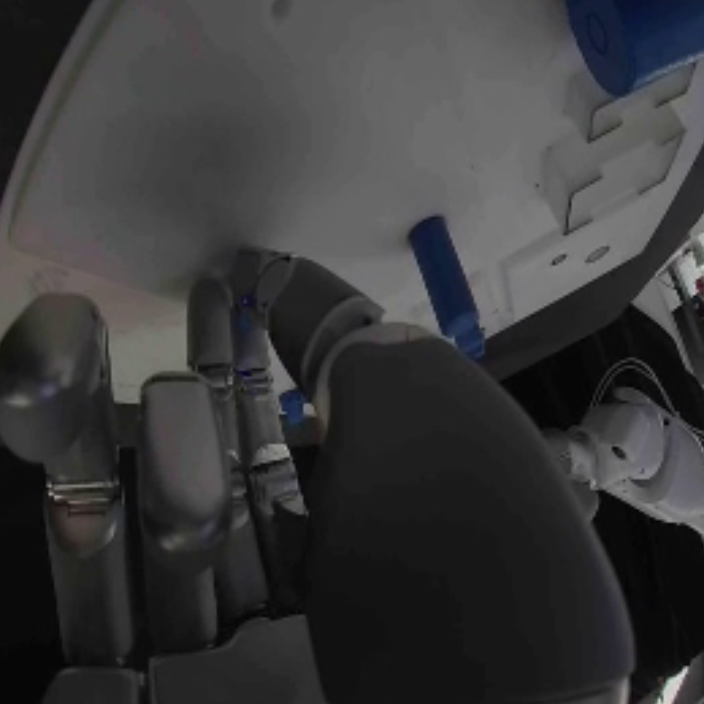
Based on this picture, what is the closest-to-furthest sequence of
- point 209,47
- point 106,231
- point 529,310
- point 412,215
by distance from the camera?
point 209,47 → point 106,231 → point 412,215 → point 529,310

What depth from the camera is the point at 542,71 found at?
4.05 inches

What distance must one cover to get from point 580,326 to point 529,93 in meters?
0.541

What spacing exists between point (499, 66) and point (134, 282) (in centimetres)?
12.7

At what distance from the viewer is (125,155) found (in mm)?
69

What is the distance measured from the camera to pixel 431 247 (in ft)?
0.446

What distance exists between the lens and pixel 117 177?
0.072m

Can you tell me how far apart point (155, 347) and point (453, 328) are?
136mm

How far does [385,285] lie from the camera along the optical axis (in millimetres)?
172

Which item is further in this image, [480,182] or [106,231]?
[480,182]

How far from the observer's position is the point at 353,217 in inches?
4.89

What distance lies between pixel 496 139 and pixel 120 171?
4.93 inches

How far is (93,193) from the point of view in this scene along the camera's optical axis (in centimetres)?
7.1

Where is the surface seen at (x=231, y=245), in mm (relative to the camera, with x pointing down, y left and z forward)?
(-28, 38, 110)

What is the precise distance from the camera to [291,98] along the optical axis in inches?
3.07

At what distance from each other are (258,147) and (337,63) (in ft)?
0.084

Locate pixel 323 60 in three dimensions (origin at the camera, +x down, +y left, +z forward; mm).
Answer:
(-53, 6, 73)

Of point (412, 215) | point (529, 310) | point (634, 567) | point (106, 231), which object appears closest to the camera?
point (106, 231)

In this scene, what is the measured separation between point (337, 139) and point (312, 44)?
2.6cm

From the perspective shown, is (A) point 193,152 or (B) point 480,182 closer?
(A) point 193,152

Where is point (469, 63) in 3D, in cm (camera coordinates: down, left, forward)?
(-7.0, -3.5, 9.5)

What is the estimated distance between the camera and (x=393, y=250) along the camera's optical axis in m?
0.150

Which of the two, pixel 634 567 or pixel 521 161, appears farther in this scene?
pixel 634 567
